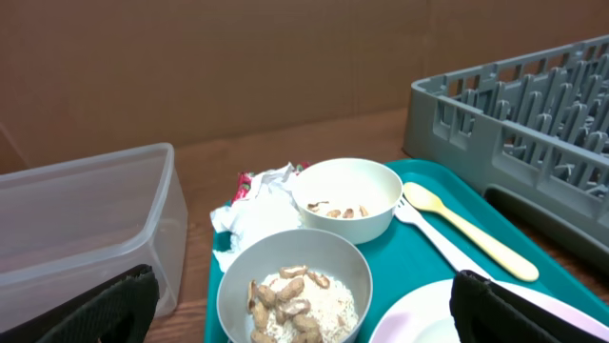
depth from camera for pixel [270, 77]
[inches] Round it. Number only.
22
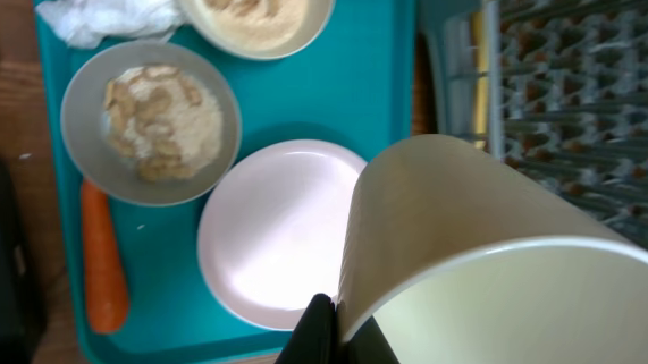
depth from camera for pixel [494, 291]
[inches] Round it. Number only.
5
